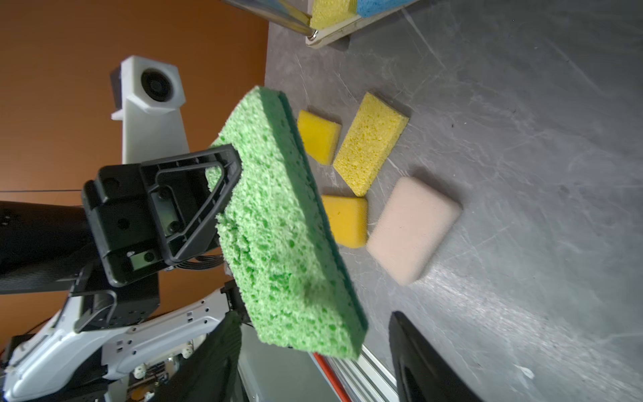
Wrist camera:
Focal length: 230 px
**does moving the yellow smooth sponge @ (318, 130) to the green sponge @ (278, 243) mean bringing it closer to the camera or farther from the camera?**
closer

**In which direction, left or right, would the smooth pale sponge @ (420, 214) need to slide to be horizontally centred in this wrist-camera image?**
left

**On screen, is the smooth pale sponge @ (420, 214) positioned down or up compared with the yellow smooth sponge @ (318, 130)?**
down

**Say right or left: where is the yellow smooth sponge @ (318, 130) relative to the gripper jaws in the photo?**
right

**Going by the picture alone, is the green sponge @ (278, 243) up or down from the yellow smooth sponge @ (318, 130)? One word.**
down

